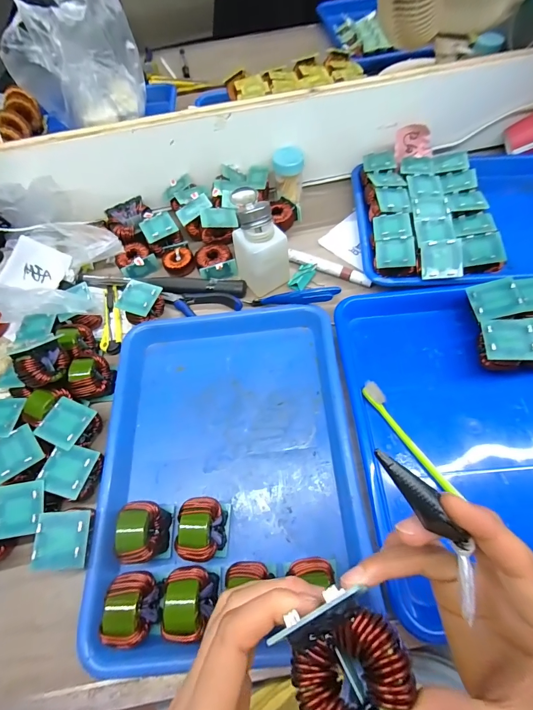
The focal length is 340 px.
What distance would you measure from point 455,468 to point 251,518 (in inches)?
8.03

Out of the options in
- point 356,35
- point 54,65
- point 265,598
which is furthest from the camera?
point 356,35

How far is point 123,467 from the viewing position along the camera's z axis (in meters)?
0.345

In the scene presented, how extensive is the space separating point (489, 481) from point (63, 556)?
39.3 cm

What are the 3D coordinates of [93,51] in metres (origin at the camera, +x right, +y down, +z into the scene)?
(-0.288, -0.508, 0.563)

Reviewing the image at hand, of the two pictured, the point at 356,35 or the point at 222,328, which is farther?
the point at 356,35

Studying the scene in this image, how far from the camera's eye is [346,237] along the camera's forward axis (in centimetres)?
49.9

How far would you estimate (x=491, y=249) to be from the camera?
0.404 meters

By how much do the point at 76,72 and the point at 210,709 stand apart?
773 millimetres

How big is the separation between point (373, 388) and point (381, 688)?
0.860 ft

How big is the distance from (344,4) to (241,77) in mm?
419

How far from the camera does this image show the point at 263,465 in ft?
1.139

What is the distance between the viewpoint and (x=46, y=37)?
52.5cm

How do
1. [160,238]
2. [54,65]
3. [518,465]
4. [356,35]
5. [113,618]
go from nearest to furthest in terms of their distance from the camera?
[113,618]
[518,465]
[160,238]
[54,65]
[356,35]

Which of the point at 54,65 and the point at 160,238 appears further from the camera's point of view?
the point at 54,65

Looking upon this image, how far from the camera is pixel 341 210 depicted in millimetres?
527

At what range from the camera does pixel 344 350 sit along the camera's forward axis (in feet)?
1.259

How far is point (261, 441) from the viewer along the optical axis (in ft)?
1.176

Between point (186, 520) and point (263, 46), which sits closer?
point (186, 520)

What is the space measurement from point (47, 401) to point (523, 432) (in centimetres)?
49.1

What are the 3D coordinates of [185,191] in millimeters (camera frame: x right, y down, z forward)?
(-118, -240, 493)

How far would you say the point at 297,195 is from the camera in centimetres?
53.7

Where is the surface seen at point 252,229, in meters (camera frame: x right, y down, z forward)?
(-0.017, -0.147, 0.397)
